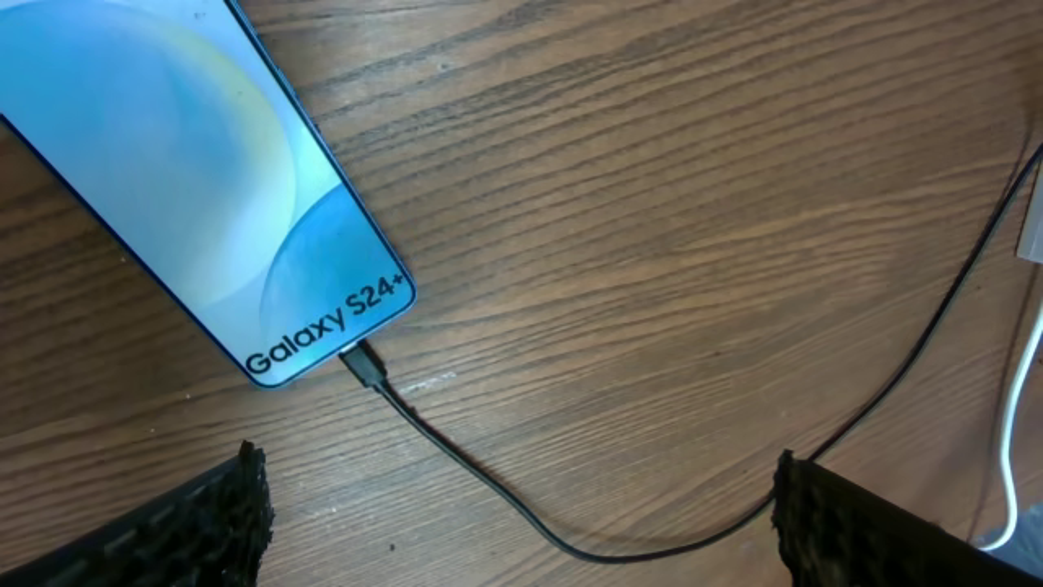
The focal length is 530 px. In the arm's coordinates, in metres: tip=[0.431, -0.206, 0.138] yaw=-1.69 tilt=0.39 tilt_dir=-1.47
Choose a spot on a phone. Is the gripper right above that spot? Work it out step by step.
Phone: pixel (150, 103)
Spot straight below the gripper: (395, 265)
Gap right in the picture ~ -0.071 m
Gap up in the picture ~ 0.061 m
Picture right, in the arm's axes = (cos(yaw), sin(yaw)) = (cos(-1.69), sin(-1.69)) = (-0.119, -0.993)
Picture up, in the arm's axes = (-sin(yaw), cos(yaw)) = (0.993, -0.119)
Move = gap right * picture right + gap up * picture up = -0.071 * (-0.119, -0.993) + 0.061 * (0.993, -0.119) = (0.069, 0.063) m
New position = tip + move = (0.431, -0.206) + (0.069, 0.063) = (0.500, -0.143) m
Distance to move = sqrt(0.069**2 + 0.063**2) = 0.093 m
Lined up (within 0.02 m)? 0.093 >= 0.02, so no
